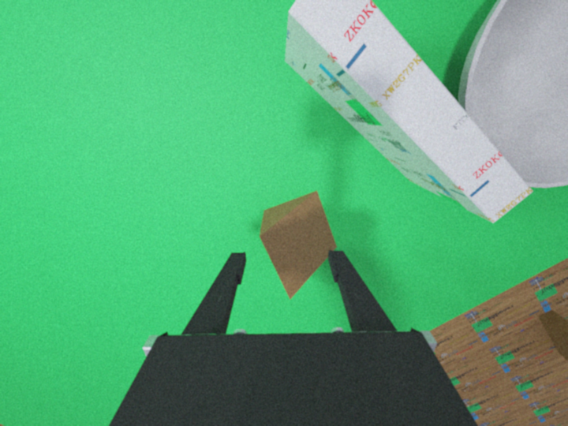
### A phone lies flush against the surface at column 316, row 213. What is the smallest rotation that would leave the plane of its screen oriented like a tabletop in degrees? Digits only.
45

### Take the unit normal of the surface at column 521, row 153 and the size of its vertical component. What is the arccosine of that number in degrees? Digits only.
41

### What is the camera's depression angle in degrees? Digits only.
68

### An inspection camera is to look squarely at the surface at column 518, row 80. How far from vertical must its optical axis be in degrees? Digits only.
0

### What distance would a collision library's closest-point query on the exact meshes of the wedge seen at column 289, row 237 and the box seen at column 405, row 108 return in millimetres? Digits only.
59

